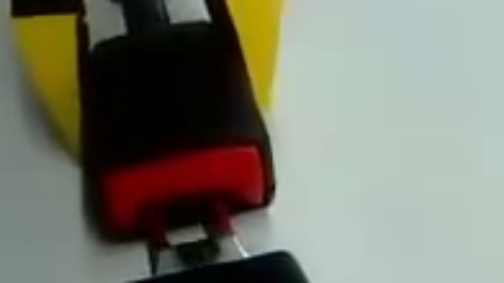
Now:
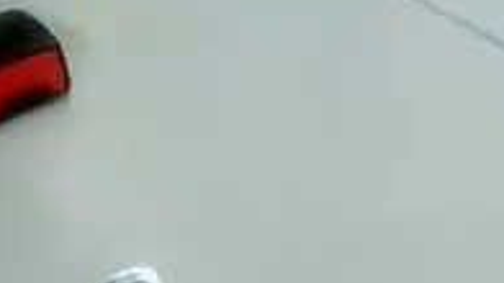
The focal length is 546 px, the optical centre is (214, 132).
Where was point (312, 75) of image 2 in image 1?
out of view
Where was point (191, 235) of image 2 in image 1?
out of view
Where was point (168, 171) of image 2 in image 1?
out of view
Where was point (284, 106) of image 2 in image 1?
out of view
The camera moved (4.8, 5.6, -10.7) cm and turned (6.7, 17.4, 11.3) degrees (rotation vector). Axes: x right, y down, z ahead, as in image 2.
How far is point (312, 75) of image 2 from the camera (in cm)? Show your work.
Same point in image 1: out of view, so can't triangulate
Depth: about 27.8 cm
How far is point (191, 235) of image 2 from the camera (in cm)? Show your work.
Same point in image 1: out of view, so can't triangulate
Depth: about 20.1 cm
